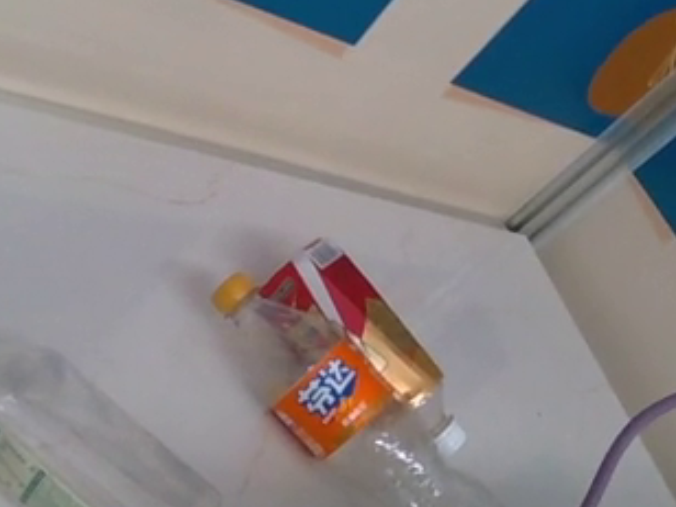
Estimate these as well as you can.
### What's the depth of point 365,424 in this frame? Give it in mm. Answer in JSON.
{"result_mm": 555}

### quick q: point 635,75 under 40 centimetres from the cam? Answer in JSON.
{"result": false}

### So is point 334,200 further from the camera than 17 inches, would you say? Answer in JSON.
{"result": true}

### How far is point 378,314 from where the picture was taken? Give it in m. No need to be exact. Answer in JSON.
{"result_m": 0.63}

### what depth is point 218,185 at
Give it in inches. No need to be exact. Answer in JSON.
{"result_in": 29}

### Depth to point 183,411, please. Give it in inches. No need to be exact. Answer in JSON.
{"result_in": 21}

